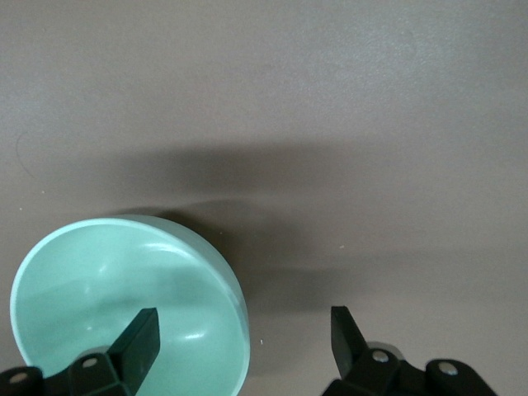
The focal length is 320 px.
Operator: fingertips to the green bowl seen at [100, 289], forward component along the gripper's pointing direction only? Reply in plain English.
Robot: About 5.3 cm, forward only.
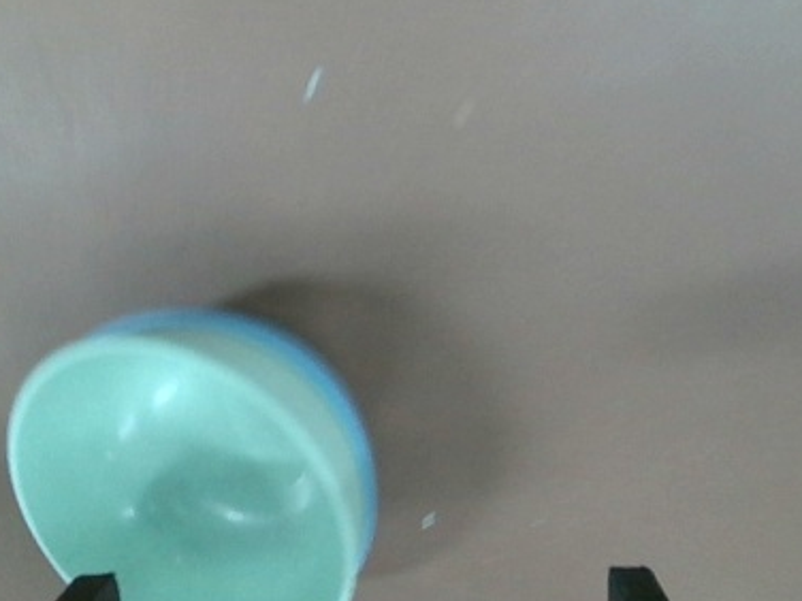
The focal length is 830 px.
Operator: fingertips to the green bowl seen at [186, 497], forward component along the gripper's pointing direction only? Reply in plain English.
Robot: About 17.0 cm, forward only.
